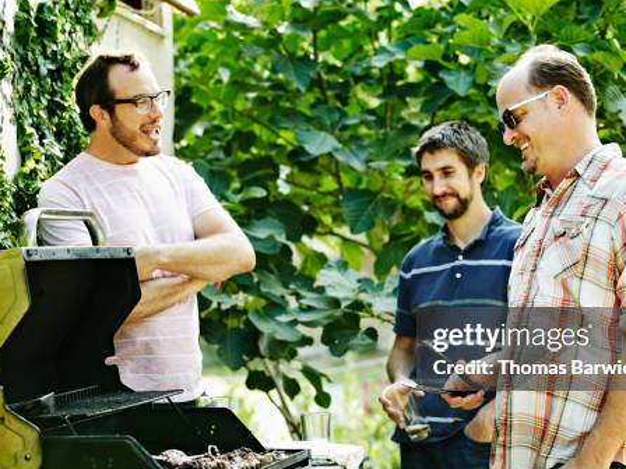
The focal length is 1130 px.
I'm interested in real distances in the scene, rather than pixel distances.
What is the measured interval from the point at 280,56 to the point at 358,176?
67 cm

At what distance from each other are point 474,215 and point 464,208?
46 mm

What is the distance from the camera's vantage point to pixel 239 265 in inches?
127

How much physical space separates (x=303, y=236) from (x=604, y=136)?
55.3 inches

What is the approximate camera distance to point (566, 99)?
2579 mm

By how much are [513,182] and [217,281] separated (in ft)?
6.97

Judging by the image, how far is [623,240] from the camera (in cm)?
239

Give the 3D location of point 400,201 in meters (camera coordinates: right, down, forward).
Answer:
(0.37, -0.14, 4.82)

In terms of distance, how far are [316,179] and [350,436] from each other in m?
2.19

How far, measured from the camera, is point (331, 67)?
16.3ft

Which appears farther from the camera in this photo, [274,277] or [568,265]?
[274,277]

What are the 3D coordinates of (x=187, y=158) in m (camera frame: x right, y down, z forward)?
(-0.55, -0.33, 4.98)

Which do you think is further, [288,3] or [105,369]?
[288,3]

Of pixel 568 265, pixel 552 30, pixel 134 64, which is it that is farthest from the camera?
pixel 552 30

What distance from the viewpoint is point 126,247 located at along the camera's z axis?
8.89ft

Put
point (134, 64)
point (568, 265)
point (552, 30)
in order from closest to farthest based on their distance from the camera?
1. point (568, 265)
2. point (134, 64)
3. point (552, 30)

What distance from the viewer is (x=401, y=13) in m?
4.86

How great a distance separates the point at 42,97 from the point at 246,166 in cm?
151

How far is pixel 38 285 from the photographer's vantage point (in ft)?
8.36

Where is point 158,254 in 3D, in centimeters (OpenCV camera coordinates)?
(-41, 5, 297)

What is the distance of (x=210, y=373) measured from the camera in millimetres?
12881

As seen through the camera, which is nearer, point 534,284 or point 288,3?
point 534,284

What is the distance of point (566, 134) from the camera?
102 inches
